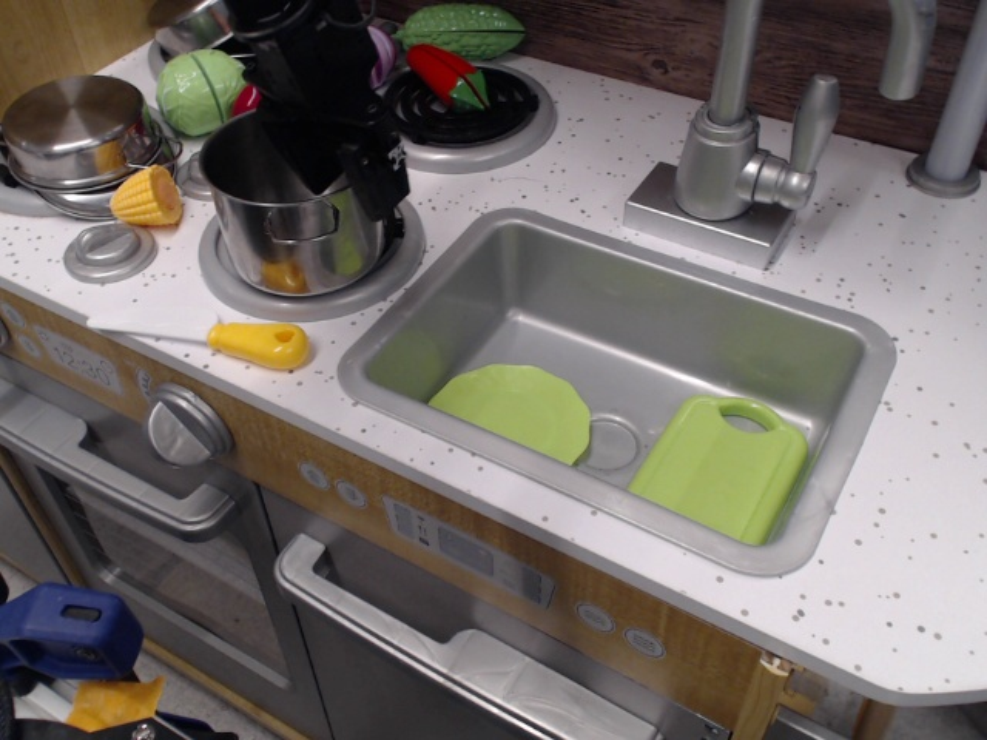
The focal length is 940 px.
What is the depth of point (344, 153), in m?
0.43
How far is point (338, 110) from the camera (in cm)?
42.7
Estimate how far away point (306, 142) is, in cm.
48.5
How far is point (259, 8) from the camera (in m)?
0.40
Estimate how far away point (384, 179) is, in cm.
46.3
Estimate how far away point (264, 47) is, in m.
0.41
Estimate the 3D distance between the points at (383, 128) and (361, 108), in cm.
1.4
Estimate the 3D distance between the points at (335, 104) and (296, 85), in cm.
1.9
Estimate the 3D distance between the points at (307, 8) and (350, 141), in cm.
6.1
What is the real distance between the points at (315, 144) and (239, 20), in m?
0.10
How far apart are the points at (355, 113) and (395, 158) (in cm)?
2.7
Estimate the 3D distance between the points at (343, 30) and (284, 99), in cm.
4.3
